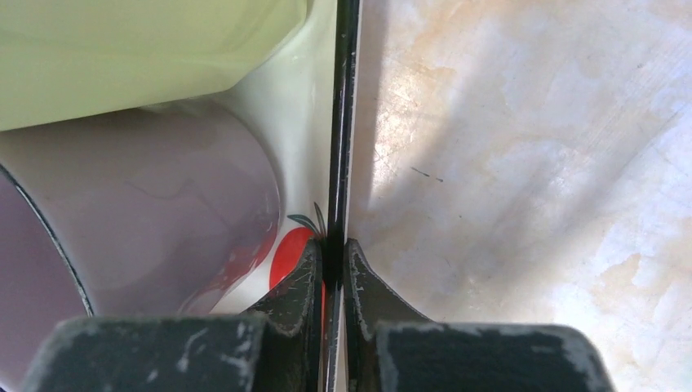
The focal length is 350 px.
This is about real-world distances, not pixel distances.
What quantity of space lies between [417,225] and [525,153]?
4.5 cm

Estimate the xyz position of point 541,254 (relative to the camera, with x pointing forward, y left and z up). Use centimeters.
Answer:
(12.2, -6.8, -2.0)

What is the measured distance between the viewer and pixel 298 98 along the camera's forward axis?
5.24 inches

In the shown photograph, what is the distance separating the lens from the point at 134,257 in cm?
8.6

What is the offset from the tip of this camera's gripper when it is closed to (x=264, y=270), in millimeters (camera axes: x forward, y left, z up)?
(19, 35, -14)

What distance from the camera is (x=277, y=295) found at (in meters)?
0.087

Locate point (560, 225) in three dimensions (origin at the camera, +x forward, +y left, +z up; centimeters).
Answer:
(11.7, -7.2, -0.9)

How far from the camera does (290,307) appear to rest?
0.079 meters

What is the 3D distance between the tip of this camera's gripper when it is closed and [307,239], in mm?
14

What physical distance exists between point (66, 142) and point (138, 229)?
0.026 meters

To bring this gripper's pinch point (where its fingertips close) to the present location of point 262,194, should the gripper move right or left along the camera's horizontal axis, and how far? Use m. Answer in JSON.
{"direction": "left", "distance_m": 0.029}

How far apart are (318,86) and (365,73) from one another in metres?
0.017

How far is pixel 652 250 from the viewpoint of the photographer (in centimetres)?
11.0

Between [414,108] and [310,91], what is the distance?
3.8 centimetres

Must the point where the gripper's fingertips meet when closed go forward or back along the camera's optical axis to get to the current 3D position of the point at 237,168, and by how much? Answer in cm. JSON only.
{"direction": "back", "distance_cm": 2.1}

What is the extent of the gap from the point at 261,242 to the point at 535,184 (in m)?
0.103

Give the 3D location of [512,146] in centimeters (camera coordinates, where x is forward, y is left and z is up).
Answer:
(11.5, -5.4, 1.7)

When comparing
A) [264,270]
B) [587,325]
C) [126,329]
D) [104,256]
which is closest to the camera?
[126,329]

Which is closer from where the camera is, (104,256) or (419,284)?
(104,256)

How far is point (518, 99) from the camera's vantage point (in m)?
0.110

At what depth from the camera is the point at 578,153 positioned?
109mm

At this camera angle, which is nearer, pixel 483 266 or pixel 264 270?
pixel 483 266

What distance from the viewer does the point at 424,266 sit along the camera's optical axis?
0.140 m

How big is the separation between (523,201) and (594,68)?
0.044m

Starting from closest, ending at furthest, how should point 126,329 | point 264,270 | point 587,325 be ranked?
point 126,329
point 587,325
point 264,270

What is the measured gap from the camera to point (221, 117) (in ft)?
0.447

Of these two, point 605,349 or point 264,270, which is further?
point 264,270
